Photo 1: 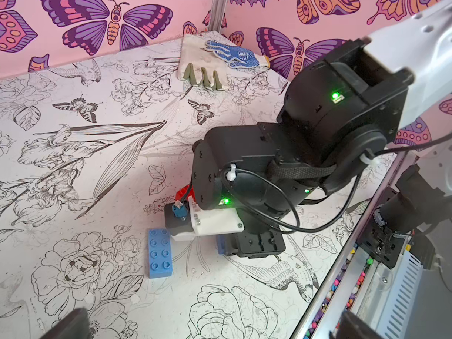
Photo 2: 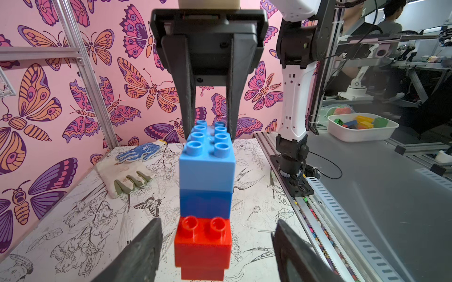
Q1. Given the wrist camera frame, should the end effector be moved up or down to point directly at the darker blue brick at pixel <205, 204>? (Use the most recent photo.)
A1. Shift up.

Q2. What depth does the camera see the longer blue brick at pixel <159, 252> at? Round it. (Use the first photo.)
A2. Roughly 36 centimeters.

